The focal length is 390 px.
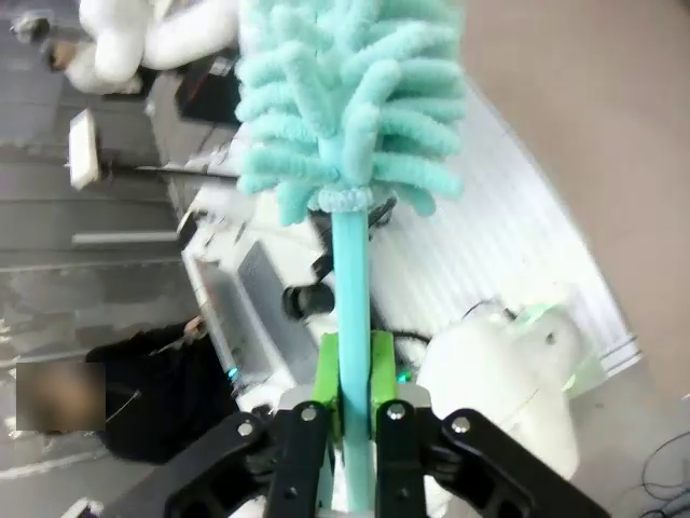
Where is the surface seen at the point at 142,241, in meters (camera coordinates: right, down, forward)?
(-1.656, -0.216, 2.905)

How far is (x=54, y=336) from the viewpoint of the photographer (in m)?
2.115

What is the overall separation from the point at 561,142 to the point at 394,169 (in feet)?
1.886

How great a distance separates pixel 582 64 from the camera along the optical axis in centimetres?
48.7

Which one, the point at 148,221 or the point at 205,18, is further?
the point at 148,221

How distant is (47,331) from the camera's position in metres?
2.090

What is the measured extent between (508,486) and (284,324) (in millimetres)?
975

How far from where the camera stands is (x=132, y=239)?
111.78 inches

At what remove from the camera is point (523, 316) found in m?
0.700

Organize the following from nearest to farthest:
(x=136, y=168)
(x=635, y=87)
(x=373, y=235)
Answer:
(x=136, y=168) < (x=635, y=87) < (x=373, y=235)

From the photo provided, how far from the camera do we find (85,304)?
7.781ft

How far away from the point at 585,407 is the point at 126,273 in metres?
3.047

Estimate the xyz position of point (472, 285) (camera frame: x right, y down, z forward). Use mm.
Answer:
(274, 38, 797)

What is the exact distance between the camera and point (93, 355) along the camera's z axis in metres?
1.320

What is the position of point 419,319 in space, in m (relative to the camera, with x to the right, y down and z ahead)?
(0.177, 0.122, 0.890)

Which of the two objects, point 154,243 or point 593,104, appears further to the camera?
point 154,243

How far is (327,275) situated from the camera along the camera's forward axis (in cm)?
92.5

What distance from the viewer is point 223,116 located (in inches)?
89.37

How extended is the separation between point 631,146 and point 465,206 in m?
0.388

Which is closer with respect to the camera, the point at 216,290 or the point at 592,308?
the point at 592,308

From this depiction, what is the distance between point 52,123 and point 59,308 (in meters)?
1.843

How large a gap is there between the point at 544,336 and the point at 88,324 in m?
2.801

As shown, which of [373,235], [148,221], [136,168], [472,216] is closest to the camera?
[136,168]
